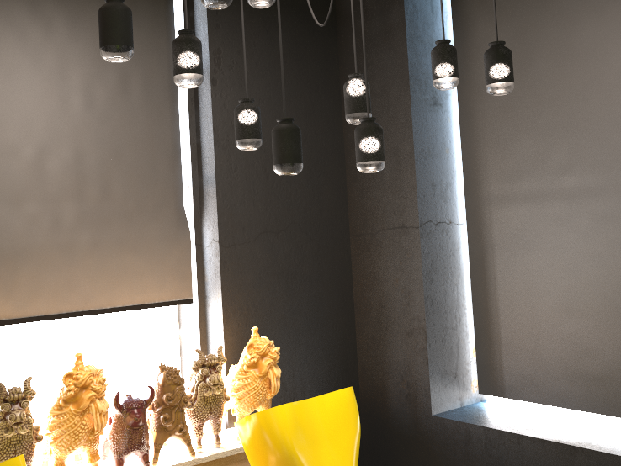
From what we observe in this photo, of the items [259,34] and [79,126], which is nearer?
[79,126]

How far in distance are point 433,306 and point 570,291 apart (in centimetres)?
86

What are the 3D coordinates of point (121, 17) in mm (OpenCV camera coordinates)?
(-683, -780, 2631)

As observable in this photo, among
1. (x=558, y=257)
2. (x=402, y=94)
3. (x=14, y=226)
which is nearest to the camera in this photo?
(x=14, y=226)

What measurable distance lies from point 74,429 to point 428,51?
322 centimetres

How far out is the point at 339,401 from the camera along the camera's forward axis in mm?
3914

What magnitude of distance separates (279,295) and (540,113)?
204cm

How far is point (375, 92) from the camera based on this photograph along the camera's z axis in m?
5.12

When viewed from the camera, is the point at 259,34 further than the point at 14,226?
Yes

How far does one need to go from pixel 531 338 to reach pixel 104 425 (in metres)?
2.64

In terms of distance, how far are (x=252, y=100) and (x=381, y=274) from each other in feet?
7.06

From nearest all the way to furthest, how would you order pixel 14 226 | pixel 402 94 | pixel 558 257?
pixel 14 226 < pixel 558 257 < pixel 402 94

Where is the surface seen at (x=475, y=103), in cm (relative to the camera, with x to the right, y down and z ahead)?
(110, -87, 500)

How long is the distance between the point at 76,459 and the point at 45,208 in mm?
1402

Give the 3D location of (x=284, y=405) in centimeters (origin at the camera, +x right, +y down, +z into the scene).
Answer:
(-13, 83, 365)

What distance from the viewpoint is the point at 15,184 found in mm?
4149

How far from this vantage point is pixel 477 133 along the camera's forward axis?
4997 millimetres

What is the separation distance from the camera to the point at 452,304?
5.04 meters

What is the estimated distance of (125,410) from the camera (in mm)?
3814

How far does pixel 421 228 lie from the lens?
4.88 m

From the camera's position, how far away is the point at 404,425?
5.07 meters

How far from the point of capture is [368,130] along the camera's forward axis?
3.11 metres
